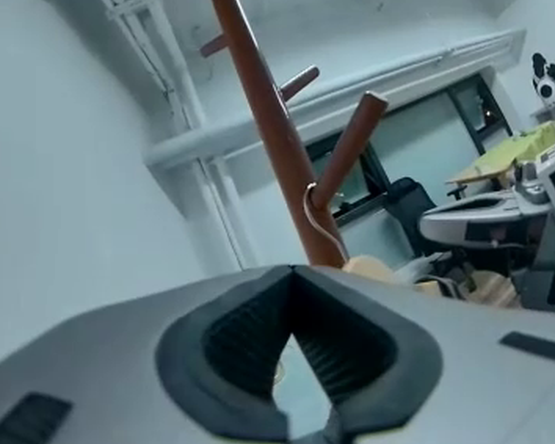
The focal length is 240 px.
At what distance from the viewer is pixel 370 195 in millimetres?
2495

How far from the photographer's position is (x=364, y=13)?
1.89 m

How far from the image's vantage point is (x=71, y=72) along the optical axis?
812 millimetres

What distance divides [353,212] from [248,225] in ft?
3.64

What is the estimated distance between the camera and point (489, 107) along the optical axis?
2365mm

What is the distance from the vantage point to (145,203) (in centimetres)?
135.3

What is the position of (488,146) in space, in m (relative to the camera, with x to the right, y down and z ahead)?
(2.804, -0.810, 2.377)

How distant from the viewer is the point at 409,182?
210.0cm

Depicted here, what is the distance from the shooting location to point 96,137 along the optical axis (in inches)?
38.91

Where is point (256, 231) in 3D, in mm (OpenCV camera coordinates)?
(-177, 81, 2031)

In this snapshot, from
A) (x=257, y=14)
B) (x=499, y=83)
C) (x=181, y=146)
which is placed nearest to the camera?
(x=181, y=146)

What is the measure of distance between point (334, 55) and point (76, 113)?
2.21 metres

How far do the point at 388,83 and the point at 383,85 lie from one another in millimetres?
56

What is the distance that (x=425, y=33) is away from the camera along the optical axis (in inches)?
76.10

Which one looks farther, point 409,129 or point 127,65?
point 409,129

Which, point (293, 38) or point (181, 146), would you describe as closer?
point (181, 146)

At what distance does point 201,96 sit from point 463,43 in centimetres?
280.3

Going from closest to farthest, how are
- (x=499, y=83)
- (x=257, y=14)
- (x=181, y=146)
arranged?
(x=181, y=146), (x=257, y=14), (x=499, y=83)

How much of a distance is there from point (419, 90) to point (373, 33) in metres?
0.82

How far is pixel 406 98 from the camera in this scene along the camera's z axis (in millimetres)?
1991

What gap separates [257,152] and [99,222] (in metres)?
1.41

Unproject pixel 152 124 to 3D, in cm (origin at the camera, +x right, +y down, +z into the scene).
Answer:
(-112.9, -80.8, 184.7)

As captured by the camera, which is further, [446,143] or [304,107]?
[446,143]
